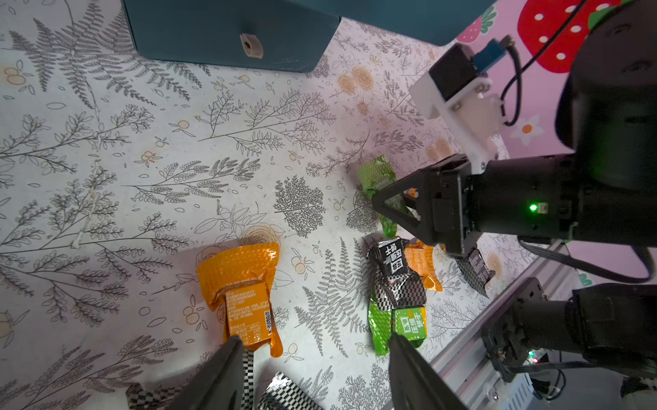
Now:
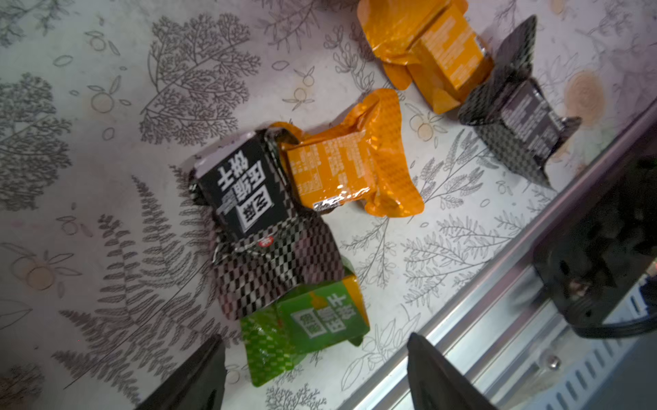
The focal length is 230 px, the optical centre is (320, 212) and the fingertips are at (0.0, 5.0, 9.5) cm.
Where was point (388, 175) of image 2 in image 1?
[430, 270]
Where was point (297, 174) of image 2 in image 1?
[406, 258]
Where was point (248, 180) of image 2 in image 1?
[395, 254]
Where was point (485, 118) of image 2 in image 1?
[462, 259]
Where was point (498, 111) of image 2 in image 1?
[467, 258]
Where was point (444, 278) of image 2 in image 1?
[446, 330]
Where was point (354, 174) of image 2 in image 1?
[422, 265]
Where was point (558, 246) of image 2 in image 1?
[491, 329]
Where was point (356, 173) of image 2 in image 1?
[422, 265]
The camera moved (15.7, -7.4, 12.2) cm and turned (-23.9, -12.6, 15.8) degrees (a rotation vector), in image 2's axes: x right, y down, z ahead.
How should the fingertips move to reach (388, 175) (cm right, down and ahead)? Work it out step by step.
Match in image 1: (430, 270)
Lens distortion: small
Corrected for the turn = (430, 270) rotated by (23.9, 12.6, -15.8) degrees = (502, 129)
Parallax in x = 502 - 388 = 114 px
Pixels from centre = 502 - 320 = 182 px
Depth = (focal length × move right - pixels from centre × move ahead) / parallax = (230 × 15.7 - 182 × 12.2) / 114 = (3611 - 2220.4) / 114 = 1390.6 / 114 = 12.2 cm
Right of the camera ≈ 3.6 cm
Down from the camera ≈ -1.8 cm
From the fingertips = (right, down, depth) - fingertips = (3.6, -1.8, 12.2) - (0.0, 5.0, 9.5) = (3.6, -6.8, 2.7) cm
Between the fingers? no
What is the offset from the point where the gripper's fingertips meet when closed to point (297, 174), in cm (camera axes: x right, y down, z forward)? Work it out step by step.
Match in image 1: (406, 258)
Lens distortion: small
Corrected for the turn = (406, 258) rotated by (23.9, 12.6, -15.8) degrees = (470, 124)
Parallax in x = 470 - 297 = 173 px
Pixels from centre = 470 - 320 = 150 px
Depth = (focal length × move right - pixels from centre × move ahead) / parallax = (230 × 15.7 - 150 × 12.2) / 173 = (3611 - 1830) / 173 = 1781 / 173 = 10.3 cm
Right of the camera = (x - centre x) × depth / focal length = (297 - 320) × 10.3 / 230 = -1.0 cm
Down from the camera = (y - centre y) × depth / focal length = (174 - 212) × 10.3 / 230 = -1.7 cm
From the fingertips = (right, down, depth) - fingertips = (-1.0, -1.7, 10.3) - (0.0, 5.0, 9.5) = (-1.0, -6.7, 0.8) cm
Between the fingers? no
